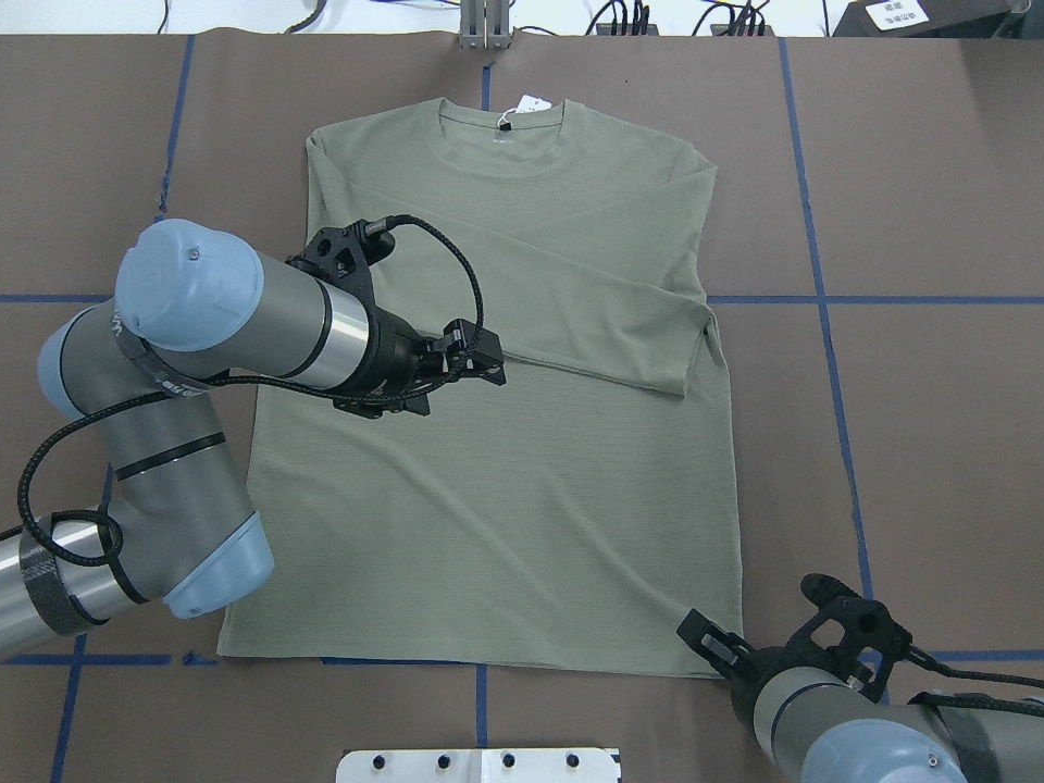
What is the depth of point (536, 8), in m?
1.202
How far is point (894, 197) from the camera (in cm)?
95.4
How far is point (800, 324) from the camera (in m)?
0.892
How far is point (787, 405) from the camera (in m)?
0.856
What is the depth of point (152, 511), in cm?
49.9
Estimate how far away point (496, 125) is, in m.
0.983
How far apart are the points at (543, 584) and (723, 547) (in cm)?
19.1
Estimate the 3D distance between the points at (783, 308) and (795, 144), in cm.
24.0
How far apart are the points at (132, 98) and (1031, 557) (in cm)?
119.1
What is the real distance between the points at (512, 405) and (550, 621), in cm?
23.6
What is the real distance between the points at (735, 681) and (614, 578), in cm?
20.4
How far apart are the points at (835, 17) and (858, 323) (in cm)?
58.8
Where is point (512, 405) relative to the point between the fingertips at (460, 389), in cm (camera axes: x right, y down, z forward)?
5.0, 1.7, 14.4
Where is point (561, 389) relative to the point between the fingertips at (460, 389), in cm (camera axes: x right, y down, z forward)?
10.6, 0.0, 15.2
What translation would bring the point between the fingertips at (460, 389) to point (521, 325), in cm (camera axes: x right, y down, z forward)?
6.1, -7.5, 17.5
